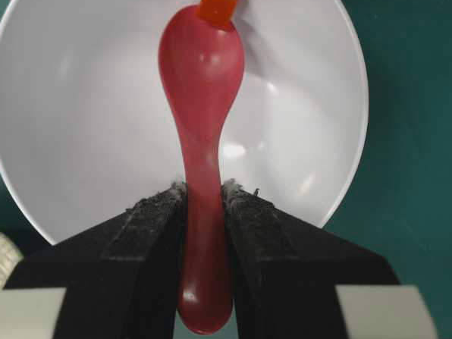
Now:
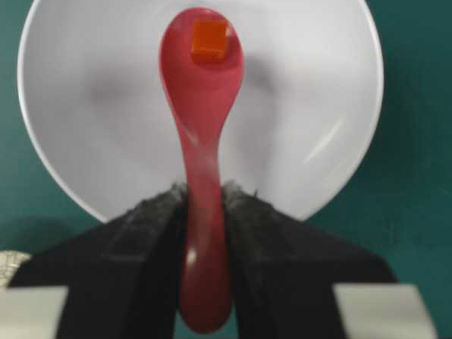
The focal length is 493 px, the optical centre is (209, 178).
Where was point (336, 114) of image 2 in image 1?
[311, 163]
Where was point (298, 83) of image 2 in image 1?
[287, 107]
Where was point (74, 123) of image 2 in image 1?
[46, 126]
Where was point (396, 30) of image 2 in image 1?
[412, 52]
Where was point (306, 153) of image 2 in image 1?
[273, 190]
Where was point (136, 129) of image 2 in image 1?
[113, 124]
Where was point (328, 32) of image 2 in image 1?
[325, 75]
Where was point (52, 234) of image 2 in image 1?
hidden
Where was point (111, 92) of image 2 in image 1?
[92, 83]
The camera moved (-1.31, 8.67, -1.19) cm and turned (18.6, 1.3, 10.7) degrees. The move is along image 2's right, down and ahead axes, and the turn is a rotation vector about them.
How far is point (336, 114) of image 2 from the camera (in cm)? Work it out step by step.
Match in image 1: (311, 163)
Lens distortion: small
Without the rotation = (311, 163) rotated by (-18.6, -1.3, -10.7) degrees = (314, 307)
Disparity in y = 307 − 114 = 193 px
Pixels from centre = 307 − 178 = 129 px
Depth = (focal length × move down − pixels from centre × move ahead) ÷ disparity = (493 × 8.67 − 129 × (-1.19)) ÷ 193 = (4274.31 − (-153.51)) ÷ 193 = 4427.82 ÷ 193 = 22.9 cm
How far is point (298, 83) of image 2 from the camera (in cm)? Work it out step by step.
Match in image 1: (287, 107)
Lens distortion: small
Without the rotation = (287, 107) rotated by (-18.6, -1.3, -10.7) degrees = (276, 255)
Disparity in y = 255 − 83 = 172 px
Pixels from centre = 255 − 178 = 77 px
Depth = (focal length × move down − pixels from centre × move ahead) ÷ disparity = (493 × 8.67 − 77 × (-1.19)) ÷ 172 = (4274.31 − (-91.63)) ÷ 172 = 4365.94 ÷ 172 = 25.4 cm
